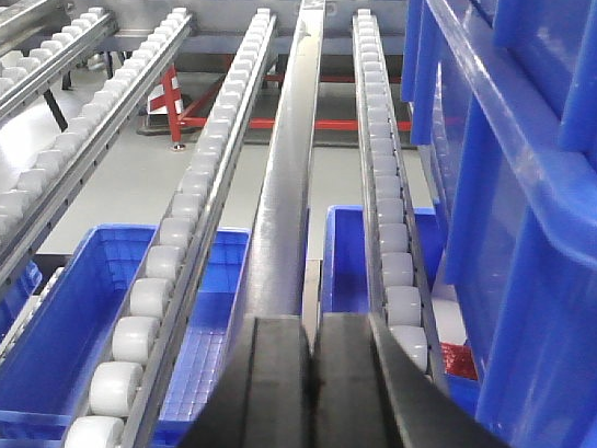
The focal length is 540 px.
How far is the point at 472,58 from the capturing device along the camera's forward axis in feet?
0.854

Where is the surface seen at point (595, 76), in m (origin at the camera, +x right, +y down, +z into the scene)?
(0.093, -0.046, 0.168)

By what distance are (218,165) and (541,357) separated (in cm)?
38.9

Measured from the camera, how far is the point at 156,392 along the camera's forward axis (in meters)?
0.332

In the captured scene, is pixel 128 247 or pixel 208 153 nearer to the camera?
pixel 208 153

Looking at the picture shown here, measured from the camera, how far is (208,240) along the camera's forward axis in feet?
1.551

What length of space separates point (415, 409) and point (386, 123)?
1.871 feet

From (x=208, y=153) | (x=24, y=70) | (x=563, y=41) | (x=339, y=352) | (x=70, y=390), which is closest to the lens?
(x=339, y=352)

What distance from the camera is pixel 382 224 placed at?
460 millimetres

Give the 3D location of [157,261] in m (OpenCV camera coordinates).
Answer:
(-0.105, 0.028, 0.405)

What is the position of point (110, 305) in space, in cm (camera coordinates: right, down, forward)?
(-38.3, 16.5, 111.8)

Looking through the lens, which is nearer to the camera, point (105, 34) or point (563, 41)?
point (563, 41)

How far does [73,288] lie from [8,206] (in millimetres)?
574

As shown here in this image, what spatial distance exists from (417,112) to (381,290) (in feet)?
0.596

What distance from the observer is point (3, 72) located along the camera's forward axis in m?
0.719

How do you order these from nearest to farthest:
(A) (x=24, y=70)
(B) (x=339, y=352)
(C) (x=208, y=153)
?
(B) (x=339, y=352) → (C) (x=208, y=153) → (A) (x=24, y=70)

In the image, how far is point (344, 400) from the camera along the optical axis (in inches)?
3.51

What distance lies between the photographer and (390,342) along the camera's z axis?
10.2 centimetres

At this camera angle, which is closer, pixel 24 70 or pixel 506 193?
pixel 506 193

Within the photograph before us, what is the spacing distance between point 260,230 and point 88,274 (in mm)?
760

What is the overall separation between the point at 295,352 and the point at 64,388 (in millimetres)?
976

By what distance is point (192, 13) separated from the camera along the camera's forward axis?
94.5 cm

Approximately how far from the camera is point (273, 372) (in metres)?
0.094
